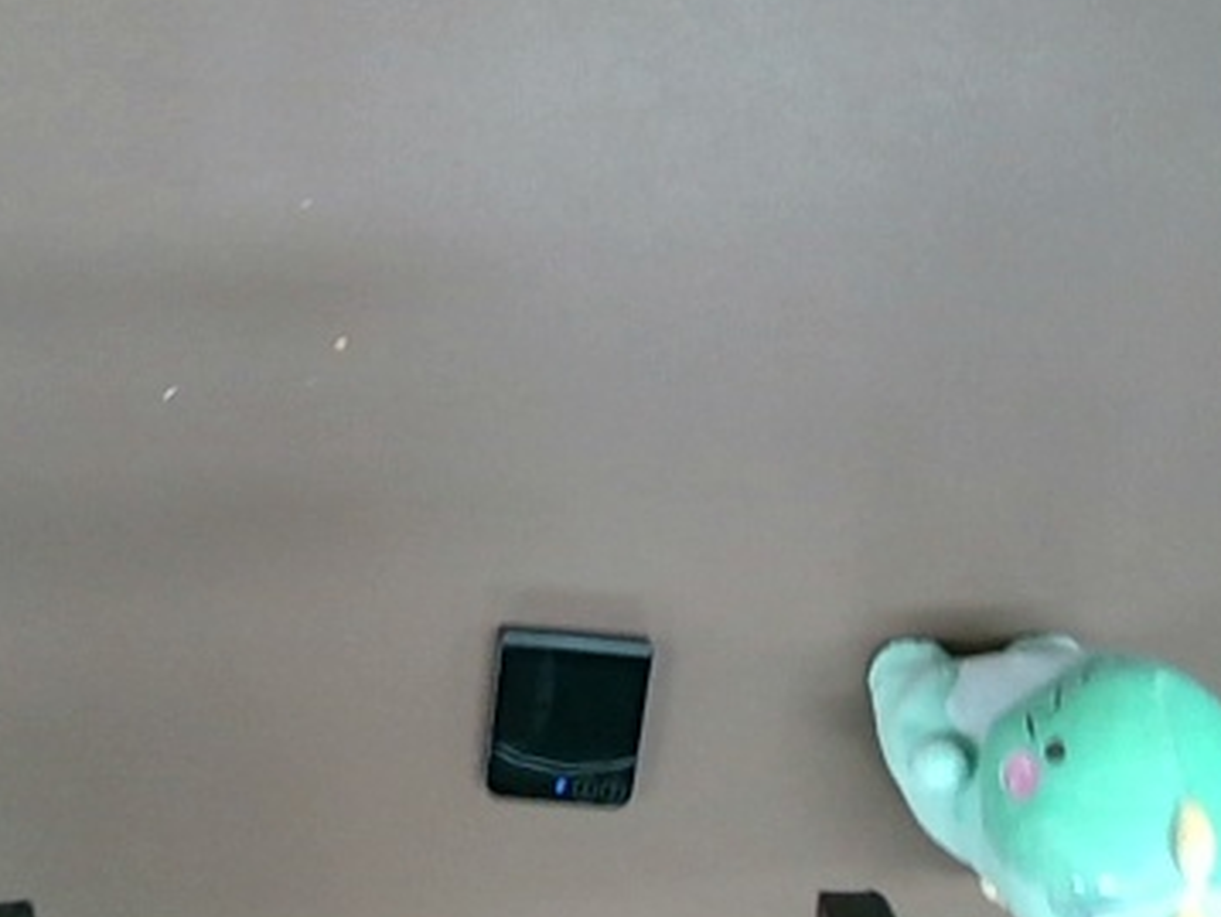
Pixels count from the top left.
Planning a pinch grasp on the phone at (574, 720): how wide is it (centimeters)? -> 7.1
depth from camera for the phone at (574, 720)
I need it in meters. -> 0.624
